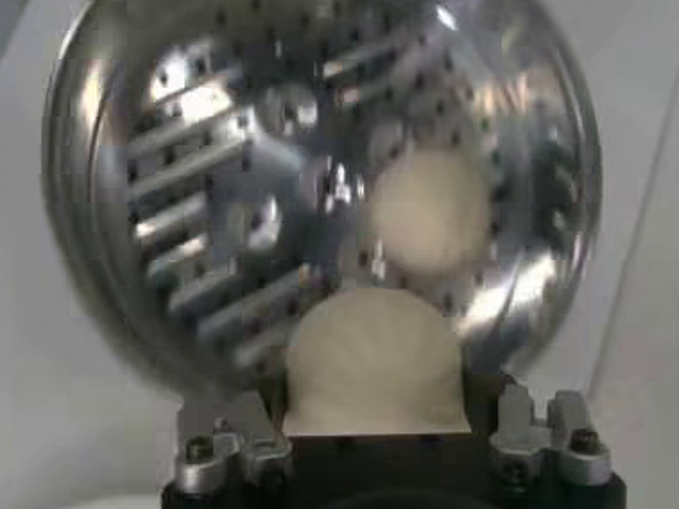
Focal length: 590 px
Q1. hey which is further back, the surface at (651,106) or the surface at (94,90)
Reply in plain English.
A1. It would be the surface at (651,106).

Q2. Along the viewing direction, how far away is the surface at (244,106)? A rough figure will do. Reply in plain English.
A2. The camera is 15 inches from the surface at (244,106).

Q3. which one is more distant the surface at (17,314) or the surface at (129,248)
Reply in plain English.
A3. the surface at (17,314)

